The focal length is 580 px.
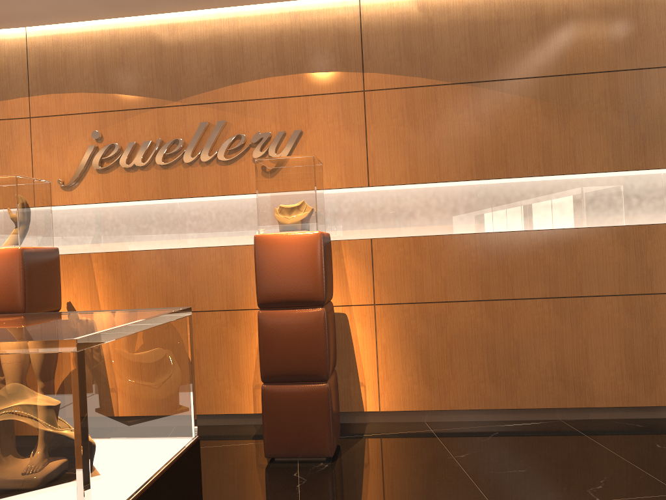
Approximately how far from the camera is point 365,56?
449cm

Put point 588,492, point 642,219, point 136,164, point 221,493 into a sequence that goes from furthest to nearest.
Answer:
1. point 136,164
2. point 642,219
3. point 221,493
4. point 588,492

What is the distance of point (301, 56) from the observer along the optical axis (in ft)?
14.9

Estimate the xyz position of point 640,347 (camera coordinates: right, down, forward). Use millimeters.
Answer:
(2280, 725, 4270)

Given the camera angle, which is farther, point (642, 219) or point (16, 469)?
point (642, 219)

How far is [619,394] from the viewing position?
4.29 m

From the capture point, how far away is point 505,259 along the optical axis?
4.38 m

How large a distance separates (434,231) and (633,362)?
1.76 m

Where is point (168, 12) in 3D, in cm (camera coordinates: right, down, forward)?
(-130, -187, 455)

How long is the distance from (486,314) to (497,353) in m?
0.30

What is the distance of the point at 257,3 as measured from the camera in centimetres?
447

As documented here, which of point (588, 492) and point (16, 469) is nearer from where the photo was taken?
point (16, 469)

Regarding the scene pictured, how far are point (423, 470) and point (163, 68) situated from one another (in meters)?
3.60

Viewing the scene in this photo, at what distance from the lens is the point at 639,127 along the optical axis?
14.0 ft

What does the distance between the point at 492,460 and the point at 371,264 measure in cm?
164

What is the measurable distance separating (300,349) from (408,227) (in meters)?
1.36

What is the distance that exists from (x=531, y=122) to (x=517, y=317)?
1.47 meters

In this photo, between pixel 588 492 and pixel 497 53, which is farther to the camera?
pixel 497 53

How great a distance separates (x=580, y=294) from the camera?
4.32 m

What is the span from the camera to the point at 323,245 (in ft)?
12.3

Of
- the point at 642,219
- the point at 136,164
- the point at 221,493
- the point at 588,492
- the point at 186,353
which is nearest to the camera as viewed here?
the point at 186,353

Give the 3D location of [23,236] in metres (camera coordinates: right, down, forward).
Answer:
(-2.16, -0.10, 4.03)

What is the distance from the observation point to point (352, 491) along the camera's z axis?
326 cm
